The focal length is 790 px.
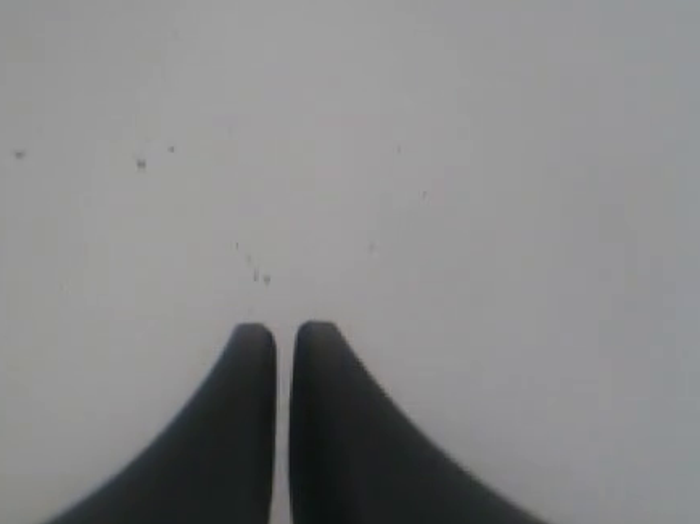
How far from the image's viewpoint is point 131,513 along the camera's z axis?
0.066 meters

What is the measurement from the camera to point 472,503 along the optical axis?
0.072 meters

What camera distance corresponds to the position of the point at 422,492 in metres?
0.073

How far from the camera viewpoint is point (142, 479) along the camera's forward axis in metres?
0.072

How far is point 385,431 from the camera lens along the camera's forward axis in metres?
0.086

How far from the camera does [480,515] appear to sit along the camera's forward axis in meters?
0.069

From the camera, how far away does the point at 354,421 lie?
3.42 inches

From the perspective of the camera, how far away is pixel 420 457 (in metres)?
0.081

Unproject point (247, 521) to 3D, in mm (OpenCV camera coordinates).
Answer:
(-9, 22, 68)

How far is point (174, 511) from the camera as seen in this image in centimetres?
6.6
